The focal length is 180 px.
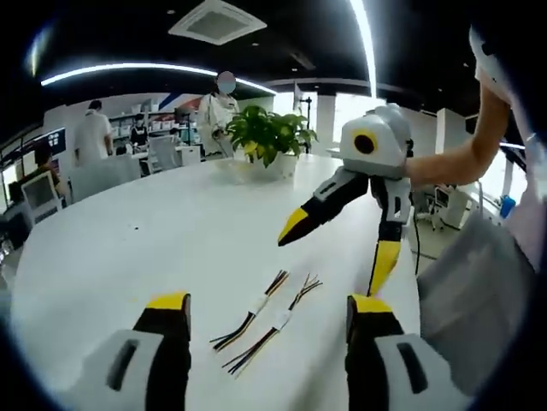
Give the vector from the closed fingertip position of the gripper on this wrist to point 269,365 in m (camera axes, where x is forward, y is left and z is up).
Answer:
(0.017, 0.000, -0.110)

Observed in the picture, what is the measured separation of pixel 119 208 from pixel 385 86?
5.254m

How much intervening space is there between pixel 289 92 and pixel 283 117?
5486 millimetres

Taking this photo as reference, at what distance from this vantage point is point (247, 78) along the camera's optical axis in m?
4.334

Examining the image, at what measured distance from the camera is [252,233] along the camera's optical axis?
0.383 meters

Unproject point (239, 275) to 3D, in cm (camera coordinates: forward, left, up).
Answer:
(26.9, 5.1, -9.7)

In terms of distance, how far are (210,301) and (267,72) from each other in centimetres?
553.6

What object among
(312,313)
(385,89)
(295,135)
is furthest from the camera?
(385,89)

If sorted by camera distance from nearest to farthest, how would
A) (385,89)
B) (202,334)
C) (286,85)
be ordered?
(202,334) → (385,89) → (286,85)

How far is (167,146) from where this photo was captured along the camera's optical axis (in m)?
2.149

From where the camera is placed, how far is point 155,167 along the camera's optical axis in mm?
2199

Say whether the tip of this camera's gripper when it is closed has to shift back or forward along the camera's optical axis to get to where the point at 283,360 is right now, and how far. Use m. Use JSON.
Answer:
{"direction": "forward", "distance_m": 0.022}

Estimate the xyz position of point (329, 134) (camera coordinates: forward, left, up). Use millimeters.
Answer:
(4818, -1697, 2318)

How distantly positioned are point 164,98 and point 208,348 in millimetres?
6104

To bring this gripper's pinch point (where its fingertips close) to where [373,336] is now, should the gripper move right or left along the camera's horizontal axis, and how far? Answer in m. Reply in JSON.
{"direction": "right", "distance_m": 0.049}

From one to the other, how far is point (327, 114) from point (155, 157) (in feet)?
15.464

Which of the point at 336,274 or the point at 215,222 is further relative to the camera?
the point at 215,222

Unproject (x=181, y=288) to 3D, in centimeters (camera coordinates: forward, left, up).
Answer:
(22.8, 13.5, -11.3)

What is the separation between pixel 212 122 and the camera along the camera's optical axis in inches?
52.99

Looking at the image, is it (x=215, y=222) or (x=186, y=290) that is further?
(x=215, y=222)

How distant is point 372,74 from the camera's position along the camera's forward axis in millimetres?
2644

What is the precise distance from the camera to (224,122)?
4.536 feet

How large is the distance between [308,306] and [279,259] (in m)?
0.110

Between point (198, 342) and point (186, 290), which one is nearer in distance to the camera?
point (198, 342)

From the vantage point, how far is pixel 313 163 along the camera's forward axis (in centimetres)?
127.7

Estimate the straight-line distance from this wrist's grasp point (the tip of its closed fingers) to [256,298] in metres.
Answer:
0.126

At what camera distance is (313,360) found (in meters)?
0.146
